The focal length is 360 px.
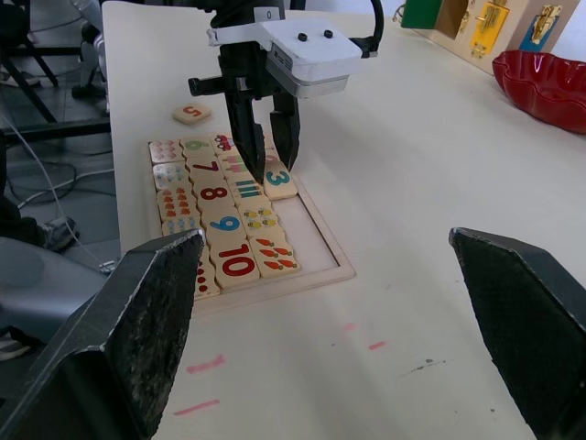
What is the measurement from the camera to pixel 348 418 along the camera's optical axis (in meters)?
0.18

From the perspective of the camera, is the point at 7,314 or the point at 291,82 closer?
the point at 291,82

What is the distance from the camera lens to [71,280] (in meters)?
0.40

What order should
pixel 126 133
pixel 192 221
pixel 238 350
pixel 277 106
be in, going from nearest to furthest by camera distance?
pixel 238 350
pixel 192 221
pixel 277 106
pixel 126 133

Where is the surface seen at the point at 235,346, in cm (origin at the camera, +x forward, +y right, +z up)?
(20.3, -3.2, -7.3)

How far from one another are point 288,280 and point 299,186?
10.3 centimetres

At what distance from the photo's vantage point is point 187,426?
17.2 cm

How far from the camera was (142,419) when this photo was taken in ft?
0.21

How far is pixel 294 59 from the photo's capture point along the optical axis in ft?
0.64

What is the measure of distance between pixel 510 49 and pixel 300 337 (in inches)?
23.43

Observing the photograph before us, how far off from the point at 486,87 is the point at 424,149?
26.4cm

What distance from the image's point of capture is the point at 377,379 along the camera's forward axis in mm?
198

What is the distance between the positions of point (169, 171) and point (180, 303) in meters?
0.24

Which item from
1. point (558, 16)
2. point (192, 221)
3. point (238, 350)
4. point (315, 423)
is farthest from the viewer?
point (558, 16)

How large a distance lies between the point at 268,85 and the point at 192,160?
4.25 inches

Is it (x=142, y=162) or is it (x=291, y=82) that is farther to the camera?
(x=142, y=162)

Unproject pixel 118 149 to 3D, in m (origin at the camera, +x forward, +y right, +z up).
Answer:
(0.330, -0.162, 0.064)

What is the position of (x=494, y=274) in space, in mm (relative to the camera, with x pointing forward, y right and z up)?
(80, 46, -13)

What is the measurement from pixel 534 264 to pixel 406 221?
234 mm

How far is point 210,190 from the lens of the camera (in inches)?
11.48

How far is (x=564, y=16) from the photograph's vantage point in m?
0.55

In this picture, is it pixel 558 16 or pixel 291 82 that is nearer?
pixel 291 82

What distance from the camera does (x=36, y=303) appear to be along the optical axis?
14.02 inches
